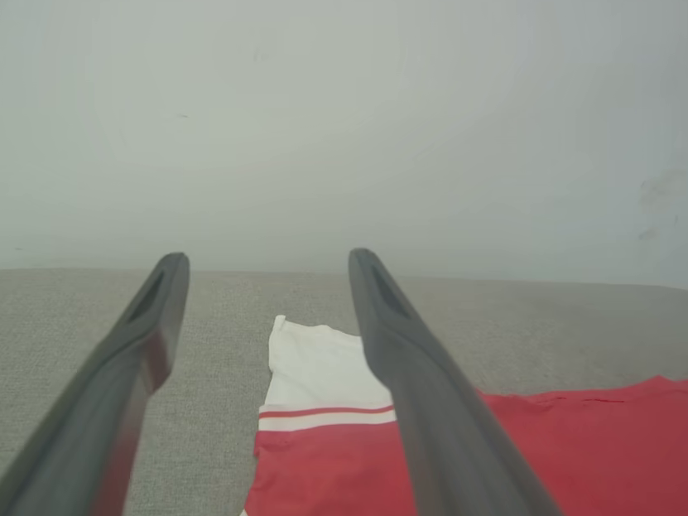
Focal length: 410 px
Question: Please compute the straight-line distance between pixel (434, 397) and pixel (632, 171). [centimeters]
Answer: About 86.5cm, straight-line.

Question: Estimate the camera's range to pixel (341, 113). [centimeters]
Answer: About 60.1cm from the camera.

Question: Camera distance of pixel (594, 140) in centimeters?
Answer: That's 71.6cm.

